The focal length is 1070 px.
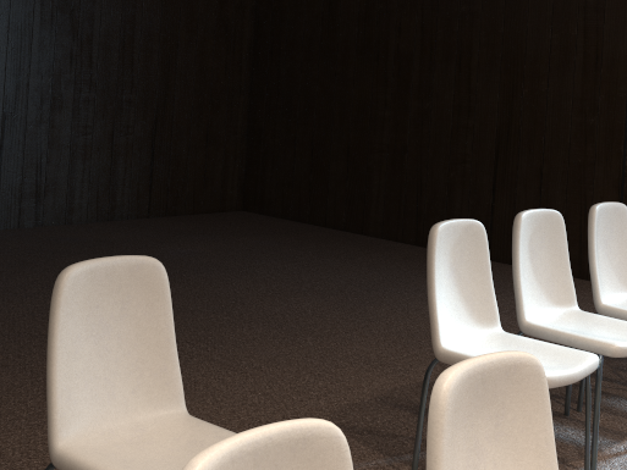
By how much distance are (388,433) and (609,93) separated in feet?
13.7

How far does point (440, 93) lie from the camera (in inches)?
342

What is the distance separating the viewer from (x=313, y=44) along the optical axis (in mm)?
9589

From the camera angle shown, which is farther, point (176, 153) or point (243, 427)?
point (176, 153)

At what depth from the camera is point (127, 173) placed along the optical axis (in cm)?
926

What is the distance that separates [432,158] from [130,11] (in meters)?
2.84

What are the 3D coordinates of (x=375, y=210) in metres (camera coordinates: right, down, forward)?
(0.53, -0.21, 9.25)

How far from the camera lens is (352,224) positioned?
9.44 meters

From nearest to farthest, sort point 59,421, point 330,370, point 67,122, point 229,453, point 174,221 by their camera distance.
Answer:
point 229,453 → point 59,421 → point 330,370 → point 67,122 → point 174,221

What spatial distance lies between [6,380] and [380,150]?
16.3 feet

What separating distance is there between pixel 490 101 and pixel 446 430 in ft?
21.7

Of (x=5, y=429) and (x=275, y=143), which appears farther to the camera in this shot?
(x=275, y=143)

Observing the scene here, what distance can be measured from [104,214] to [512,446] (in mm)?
7287

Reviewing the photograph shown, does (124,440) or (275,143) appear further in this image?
(275,143)

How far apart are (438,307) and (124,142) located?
576 cm

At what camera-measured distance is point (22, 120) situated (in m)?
8.41

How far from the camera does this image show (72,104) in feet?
28.6

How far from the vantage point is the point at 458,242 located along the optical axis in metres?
4.08

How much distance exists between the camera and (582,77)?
782cm

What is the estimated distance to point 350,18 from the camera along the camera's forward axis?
9.28 m

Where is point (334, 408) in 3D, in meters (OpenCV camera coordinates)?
(0.09, 0.72, 4.70)

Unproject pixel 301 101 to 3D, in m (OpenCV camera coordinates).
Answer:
(-0.11, -1.21, 9.74)

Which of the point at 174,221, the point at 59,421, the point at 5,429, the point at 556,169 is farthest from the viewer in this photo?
the point at 174,221
